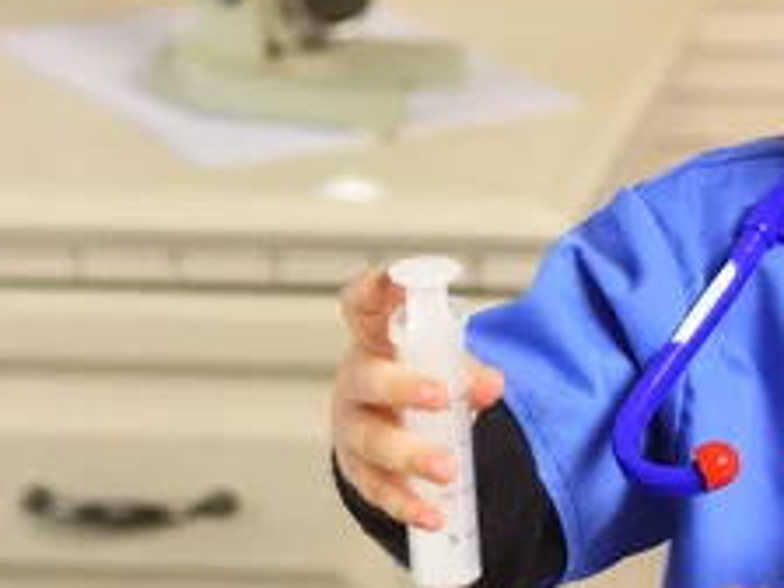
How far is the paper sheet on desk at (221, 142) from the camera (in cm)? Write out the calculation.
Opposite edges: (70, 89), (560, 89)
Real span ≈ 30.8 cm
Span in the image = 560 − 70 = 490 px
Focal length ≈ 2970 px
Distance from the camera = focal length × real span ÷ span in the image = 2970 × 30.8 ÷ 490 = 186.7 cm
